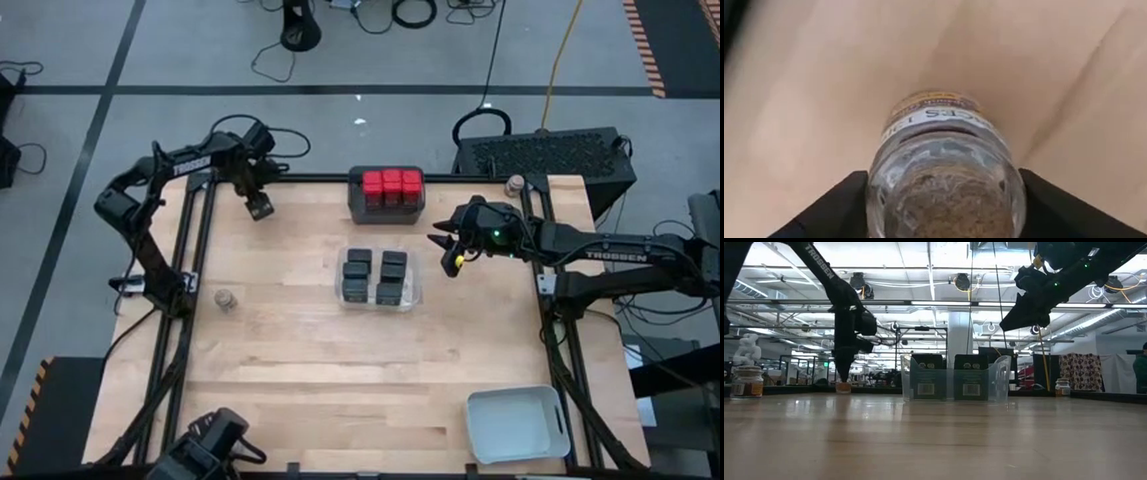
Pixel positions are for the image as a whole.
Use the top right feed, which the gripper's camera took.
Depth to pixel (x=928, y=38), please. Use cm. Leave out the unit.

12.4

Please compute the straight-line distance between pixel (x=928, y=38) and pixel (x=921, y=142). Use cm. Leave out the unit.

4.8

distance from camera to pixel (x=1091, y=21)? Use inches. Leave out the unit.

4.8

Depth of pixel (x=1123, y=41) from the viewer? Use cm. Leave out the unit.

12.5

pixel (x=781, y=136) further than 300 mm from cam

nope

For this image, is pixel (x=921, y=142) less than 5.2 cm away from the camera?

nope

